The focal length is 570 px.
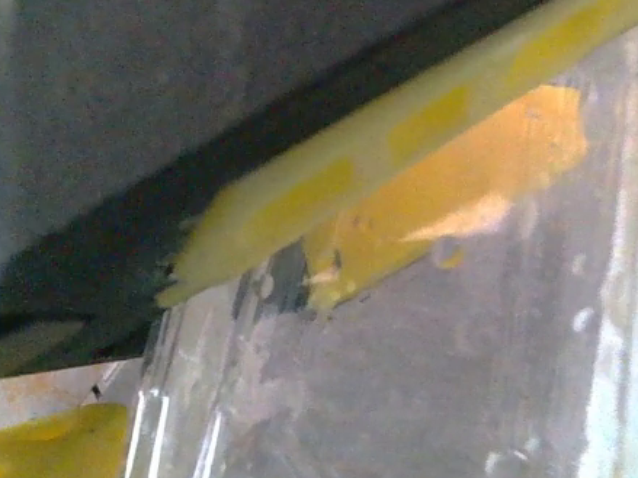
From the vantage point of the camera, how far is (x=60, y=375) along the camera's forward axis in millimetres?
705

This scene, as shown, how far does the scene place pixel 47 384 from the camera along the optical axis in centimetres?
70.0

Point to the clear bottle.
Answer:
[446, 424]

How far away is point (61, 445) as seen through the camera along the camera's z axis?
0.079 meters

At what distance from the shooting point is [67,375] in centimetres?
71.0

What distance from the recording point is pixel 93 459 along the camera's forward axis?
0.086 m

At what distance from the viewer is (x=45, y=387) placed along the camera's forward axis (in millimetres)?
700

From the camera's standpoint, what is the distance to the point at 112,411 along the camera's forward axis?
9.3 cm

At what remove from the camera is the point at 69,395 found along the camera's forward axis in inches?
28.20
